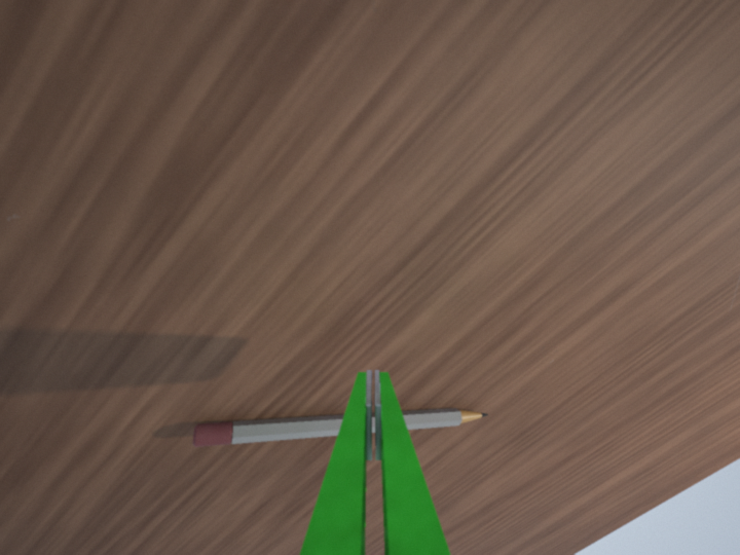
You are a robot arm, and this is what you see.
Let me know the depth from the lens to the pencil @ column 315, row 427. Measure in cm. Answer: 14.7 centimeters
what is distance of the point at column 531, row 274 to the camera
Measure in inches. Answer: 5.4 inches
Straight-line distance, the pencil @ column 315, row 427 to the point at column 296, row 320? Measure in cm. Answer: 5.4 centimeters
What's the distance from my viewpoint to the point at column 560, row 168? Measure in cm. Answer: 11.4 centimeters
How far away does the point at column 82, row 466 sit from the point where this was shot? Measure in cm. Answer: 13.3 centimeters
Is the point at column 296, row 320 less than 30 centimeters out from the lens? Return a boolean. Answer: True
